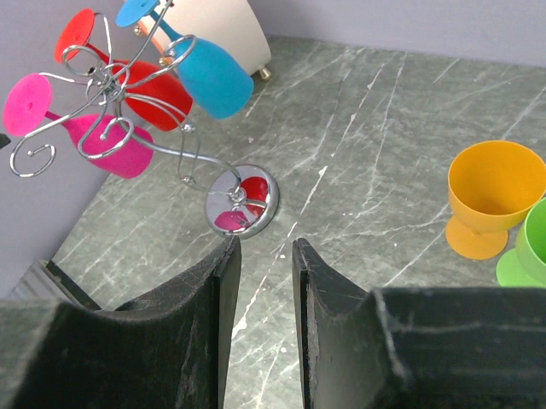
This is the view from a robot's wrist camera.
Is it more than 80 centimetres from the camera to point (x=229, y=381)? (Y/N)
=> N
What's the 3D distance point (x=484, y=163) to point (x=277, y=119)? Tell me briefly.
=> About 40.9 centimetres.
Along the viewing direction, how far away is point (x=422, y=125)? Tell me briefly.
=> Close to 55.5 centimetres.
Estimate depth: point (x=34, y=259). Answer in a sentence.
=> I'd say 77.2 centimetres.
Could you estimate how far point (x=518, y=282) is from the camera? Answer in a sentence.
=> It's about 41.5 centimetres away.
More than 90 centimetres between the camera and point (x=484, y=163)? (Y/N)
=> N
